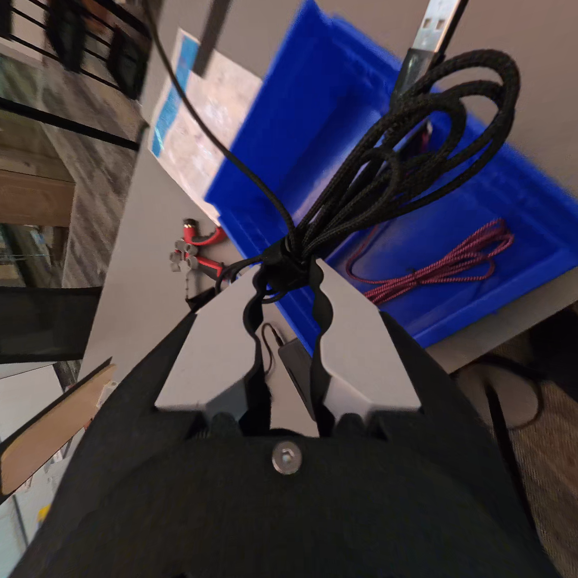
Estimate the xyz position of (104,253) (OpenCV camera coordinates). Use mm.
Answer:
(-1827, -352, 2395)

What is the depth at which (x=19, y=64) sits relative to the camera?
299.4 cm

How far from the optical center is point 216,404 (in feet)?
0.209

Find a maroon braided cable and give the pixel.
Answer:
(444,262)

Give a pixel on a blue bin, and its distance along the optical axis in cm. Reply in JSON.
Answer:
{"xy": [312, 125], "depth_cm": 30.3}

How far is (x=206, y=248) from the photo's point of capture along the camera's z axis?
49.9 centimetres

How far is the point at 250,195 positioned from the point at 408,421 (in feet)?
1.102

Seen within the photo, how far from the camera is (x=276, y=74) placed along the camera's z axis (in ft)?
0.766

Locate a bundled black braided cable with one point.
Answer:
[406, 156]

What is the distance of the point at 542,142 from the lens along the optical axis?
0.682 ft

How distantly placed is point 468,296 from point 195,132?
0.500 metres

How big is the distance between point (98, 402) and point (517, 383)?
1258 mm

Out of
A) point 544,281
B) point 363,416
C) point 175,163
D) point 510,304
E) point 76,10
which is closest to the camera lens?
point 363,416

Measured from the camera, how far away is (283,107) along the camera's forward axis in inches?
10.36

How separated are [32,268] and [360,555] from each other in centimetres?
567.9

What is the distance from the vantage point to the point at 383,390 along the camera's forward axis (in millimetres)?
66

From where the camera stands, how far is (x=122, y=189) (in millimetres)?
2020

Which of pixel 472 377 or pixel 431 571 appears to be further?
pixel 472 377

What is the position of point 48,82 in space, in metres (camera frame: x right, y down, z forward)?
(-2.564, -2.207, 2.590)

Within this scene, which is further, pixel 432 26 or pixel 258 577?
pixel 432 26
